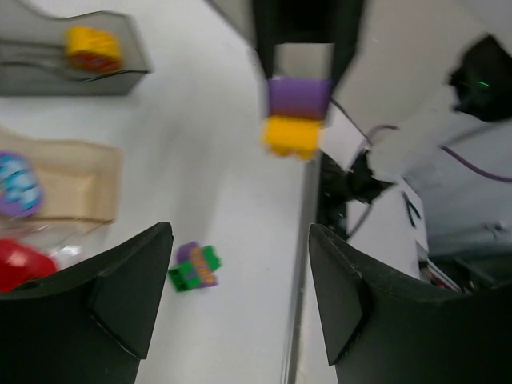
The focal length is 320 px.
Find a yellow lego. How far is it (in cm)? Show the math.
Location: (93, 50)
Opposite edges: (66, 49), (120, 49)
Span in the image = 120 - 66 = 54 px
Actual span: about 6.1 cm
Distance from the camera = focal length * actual span / span in the image = 320 * 6.1 / 54 = 36.1 cm
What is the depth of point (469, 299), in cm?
4.1
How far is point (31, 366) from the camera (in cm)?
6.1
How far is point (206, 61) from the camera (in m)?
0.563
